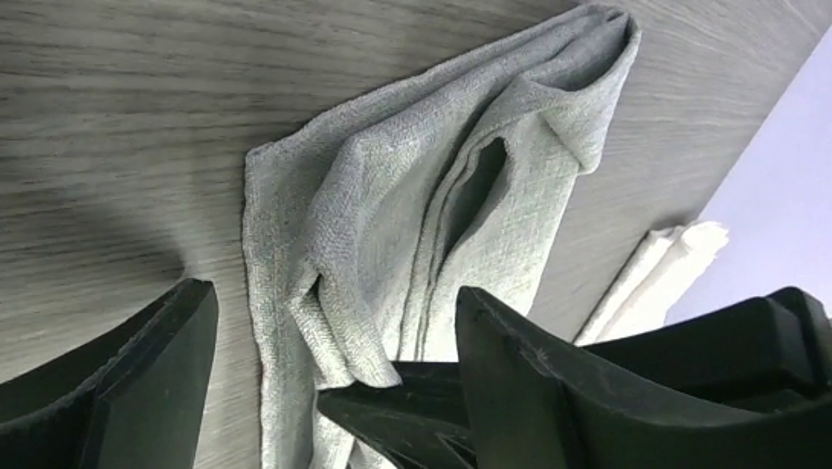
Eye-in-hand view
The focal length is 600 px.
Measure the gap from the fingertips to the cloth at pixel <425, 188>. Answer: Roughly 5.5 centimetres
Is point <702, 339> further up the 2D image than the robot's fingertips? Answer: No
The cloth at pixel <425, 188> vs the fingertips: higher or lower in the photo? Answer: Higher
